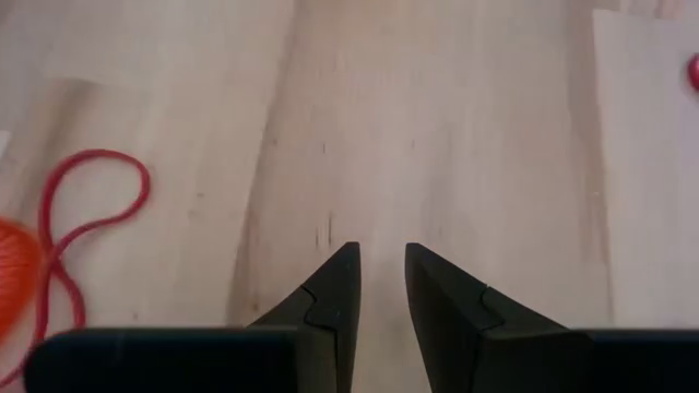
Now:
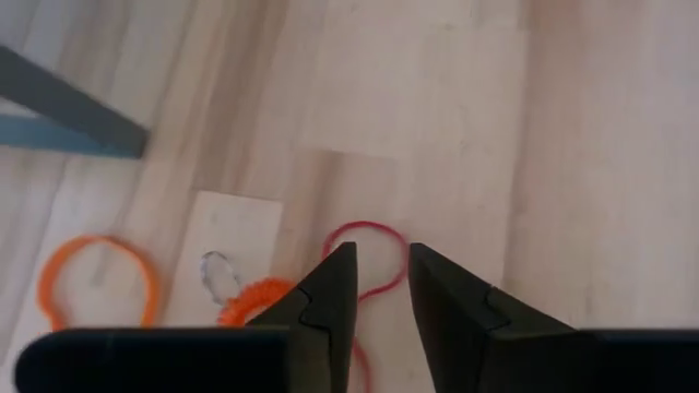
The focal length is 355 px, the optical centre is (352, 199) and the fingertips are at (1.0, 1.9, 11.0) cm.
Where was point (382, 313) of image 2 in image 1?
[109, 246]
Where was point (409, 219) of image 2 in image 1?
[155, 152]
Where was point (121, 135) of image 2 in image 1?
out of view
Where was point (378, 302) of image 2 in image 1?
[105, 235]
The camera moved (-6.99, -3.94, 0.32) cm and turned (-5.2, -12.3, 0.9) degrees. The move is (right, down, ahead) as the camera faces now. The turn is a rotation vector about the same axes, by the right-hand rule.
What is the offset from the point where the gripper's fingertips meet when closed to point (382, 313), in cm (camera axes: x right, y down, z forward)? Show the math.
Same point in image 1: (109, 246)
Lens distortion: small
Corrected for the turn = (109, 246) rotated by (5.2, 12.3, -0.9) degrees = (210, 213)
Disparity in x = 210 − 382 = -172 px
Pixels from centre = 210 − 352 = -142 px
Depth = (focal length × move right − pixels from centre × move ahead) / disparity = (355 × (-6.99) − (-142) × 0.32) / (-172) = (-2481.45 − (-45.44)) / (-172) = -2436.01 / (-172) = 14.2 cm
Right of the camera = (x − centre x) × depth / focal length = (382 − 352) × 14.2 / 355 = 1.2 cm
Down from the camera = (y − centre y) × depth / focal length = (313 − 199) × 14.2 / 355 = 4.6 cm
From the fingertips = (right, down, depth) − fingertips = (1.2, 4.6, 14.2) − (1.0, 1.9, 11.0) = (0.2, 2.7, 3.2) cm
Between the fingers? no
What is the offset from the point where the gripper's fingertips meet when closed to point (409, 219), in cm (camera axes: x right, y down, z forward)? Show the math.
Same point in image 1: (155, 152)
Lens distortion: small
Corrected for the turn = (155, 152) rotated by (5.2, 12.3, -0.9) degrees = (242, 127)
Disparity in x = 242 − 409 = -167 px
Pixels from centre = 242 − 352 = -110 px
Depth = (focal length × move right − pixels from centre × move ahead) / disparity = (355 × (-6.99) − (-110) × 0.32) / (-167) = (-2481.45 − (-35.2)) / (-167) = -2446.25 / (-167) = 14.6 cm
Right of the camera = (x − centre x) × depth / focal length = (409 − 352) × 14.6 / 355 = 2.3 cm
Down from the camera = (y − centre y) × depth / focal length = (219 − 199) × 14.6 / 355 = 0.8 cm
From the fingertips = (right, down, depth) − fingertips = (2.3, 0.8, 14.6) − (1.0, 1.9, 11.0) = (1.3, -1.1, 3.6) cm
Between the fingers? no
